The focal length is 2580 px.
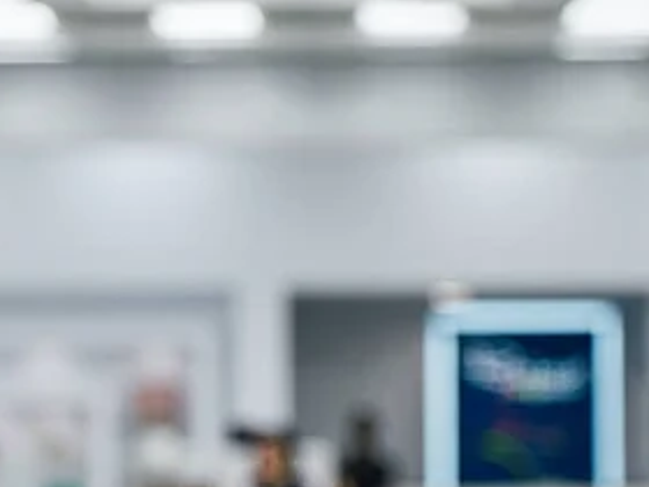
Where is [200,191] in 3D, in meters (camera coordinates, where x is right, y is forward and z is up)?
(-0.83, 17.40, 0.35)

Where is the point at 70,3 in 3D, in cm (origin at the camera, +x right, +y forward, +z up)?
(-131, 1334, 123)

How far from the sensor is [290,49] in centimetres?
1526

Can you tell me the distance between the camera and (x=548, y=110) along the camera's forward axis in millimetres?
15600

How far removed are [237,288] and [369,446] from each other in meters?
1.39

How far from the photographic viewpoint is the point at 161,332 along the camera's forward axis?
697 inches

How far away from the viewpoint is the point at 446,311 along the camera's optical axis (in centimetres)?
1978

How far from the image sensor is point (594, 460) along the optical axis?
19.9m

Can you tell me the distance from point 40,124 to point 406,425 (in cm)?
518

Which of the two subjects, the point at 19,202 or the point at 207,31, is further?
the point at 19,202

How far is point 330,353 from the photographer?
19.9 m

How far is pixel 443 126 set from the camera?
15.7 m

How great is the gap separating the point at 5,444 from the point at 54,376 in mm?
619

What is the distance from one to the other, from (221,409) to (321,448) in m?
2.32

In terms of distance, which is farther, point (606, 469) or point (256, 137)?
point (606, 469)

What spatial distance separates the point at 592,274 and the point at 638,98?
2.12 meters

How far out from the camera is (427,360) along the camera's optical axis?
19823 mm

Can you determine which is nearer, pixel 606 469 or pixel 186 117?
pixel 186 117

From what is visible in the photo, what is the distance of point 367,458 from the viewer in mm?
17469

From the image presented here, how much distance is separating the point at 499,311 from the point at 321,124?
14.3 ft

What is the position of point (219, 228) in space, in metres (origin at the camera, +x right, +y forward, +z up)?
(-0.71, 17.33, 0.10)
